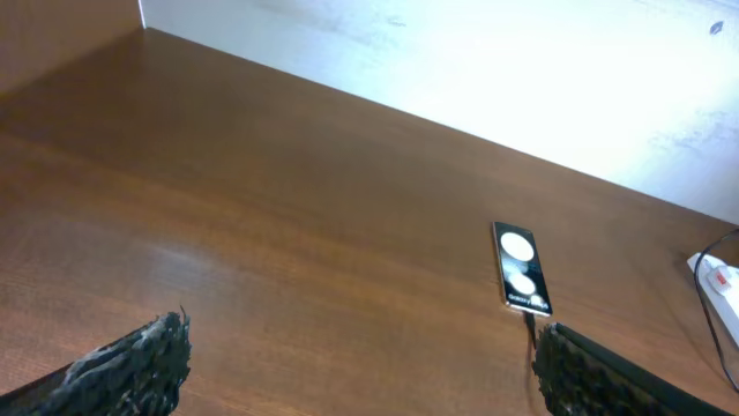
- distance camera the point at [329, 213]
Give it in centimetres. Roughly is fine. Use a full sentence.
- Seen from the camera, the point at [329, 213] lies at a depth of 55 cm.
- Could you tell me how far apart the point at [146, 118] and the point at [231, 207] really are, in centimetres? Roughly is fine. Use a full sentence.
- The vector from the point at [146, 118] to the point at [231, 207] has a length of 23 cm.
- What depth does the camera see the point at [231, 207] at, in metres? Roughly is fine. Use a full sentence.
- The distance from the camera to the point at [231, 207] is 0.51 m.
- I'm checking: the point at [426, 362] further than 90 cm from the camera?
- Nope.
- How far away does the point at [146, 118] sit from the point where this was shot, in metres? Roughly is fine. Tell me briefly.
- The point at [146, 118] sits 0.58 m from the camera.
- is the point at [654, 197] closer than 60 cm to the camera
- Nope.
